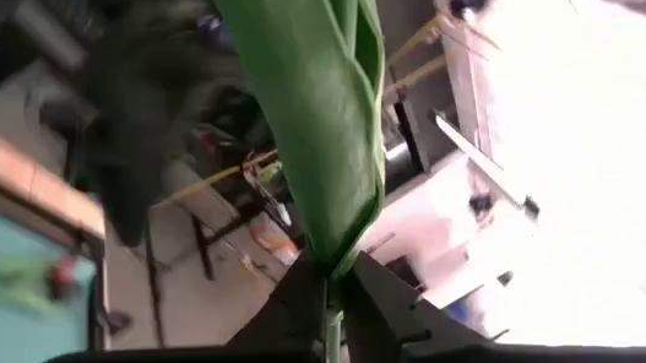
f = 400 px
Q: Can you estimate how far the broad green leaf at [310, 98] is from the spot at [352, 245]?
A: A straight line from the spot at [352, 245] to the broad green leaf at [310, 98] would be 36 millimeters long.
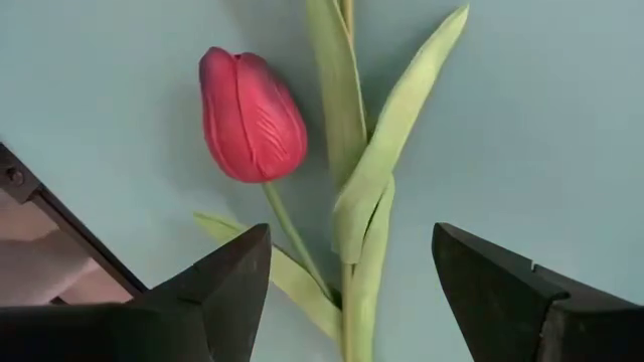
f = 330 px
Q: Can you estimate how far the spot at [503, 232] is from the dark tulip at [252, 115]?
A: A straight line from the dark tulip at [252, 115] to the spot at [503, 232] would be 107 millimeters long.
